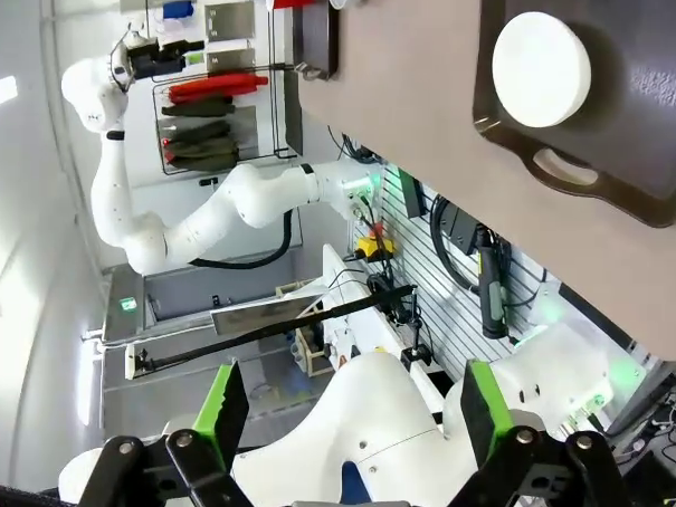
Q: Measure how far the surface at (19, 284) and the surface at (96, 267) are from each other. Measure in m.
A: 1.516 m
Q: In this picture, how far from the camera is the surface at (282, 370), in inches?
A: 132.0 in
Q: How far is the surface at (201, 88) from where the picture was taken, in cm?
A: 352.8 cm
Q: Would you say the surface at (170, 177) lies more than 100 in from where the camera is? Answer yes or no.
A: yes
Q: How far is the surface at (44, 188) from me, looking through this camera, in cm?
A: 294.7 cm
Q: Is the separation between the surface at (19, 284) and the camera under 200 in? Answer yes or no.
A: yes
